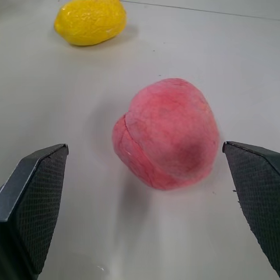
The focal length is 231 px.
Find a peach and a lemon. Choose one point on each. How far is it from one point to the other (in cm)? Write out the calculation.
Peach: at (166, 134), depth ≈ 12.5 cm
Lemon: at (91, 21), depth ≈ 22.8 cm
Difference across the image ≈ 12.8 cm
Depth difference = 22.8 - 12.5 = 10.3 cm
Total distance = √(difference across the image² + depth difference²) = √(12.8² + 10.3²) = 16.4 cm
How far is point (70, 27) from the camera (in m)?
0.23
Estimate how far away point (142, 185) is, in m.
0.15
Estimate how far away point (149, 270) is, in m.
0.12
